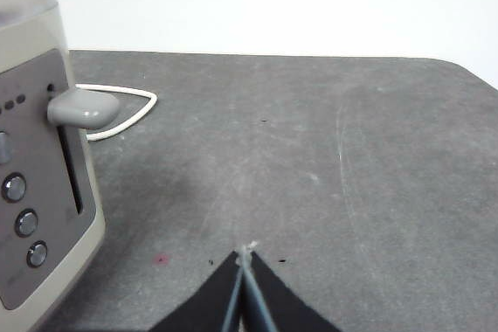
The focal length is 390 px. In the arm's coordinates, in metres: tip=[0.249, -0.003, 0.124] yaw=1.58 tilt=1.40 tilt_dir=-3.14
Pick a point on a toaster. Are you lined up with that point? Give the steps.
Toaster: at (34, 214)
Where the gripper would land if it went straight down: below the picture
Gap right in the picture: about -0.104 m
Gap up in the picture: about 0.058 m
Picture right, in the arm's axes = (cos(yaw), sin(yaw)) = (cos(1.58), sin(1.58)) = (-0.009, 1.000)
Picture up, in the arm's axes = (-sin(yaw), cos(yaw)) = (-1.000, -0.009)
Move = gap right * picture right + gap up * picture up = -0.104 * (-0.009, 1.000) + 0.058 * (-1.000, -0.009) = (-0.057, -0.105) m
Target = tip + move = (0.249, -0.003) + (-0.057, -0.105) = (0.192, -0.108) m
Length of the move = sqrt((-0.057)^2 + (-0.105)^2) = 0.119 m
Lined up (within 0.02 m)? 0.119 >= 0.02, so no
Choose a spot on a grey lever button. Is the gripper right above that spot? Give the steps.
Grey lever button: at (79, 108)
Where the gripper would land if it went straight down: below the picture
Gap right in the picture: about -0.083 m
Gap up in the picture: about 0.081 m
Picture right, in the arm's axes = (cos(yaw), sin(yaw)) = (cos(1.58), sin(1.58)) = (-0.009, 1.000)
Picture up, in the arm's axes = (-sin(yaw), cos(yaw)) = (-1.000, -0.009)
Move = gap right * picture right + gap up * picture up = -0.083 * (-0.009, 1.000) + 0.081 * (-1.000, -0.009) = (-0.080, -0.084) m
Target = tip + move = (0.249, -0.003) + (-0.080, -0.084) = (0.169, -0.087) m
Length of the move = sqrt((-0.080)^2 + (-0.084)^2) = 0.116 m
Lined up (within 0.02 m)? 0.116 >= 0.02, so no
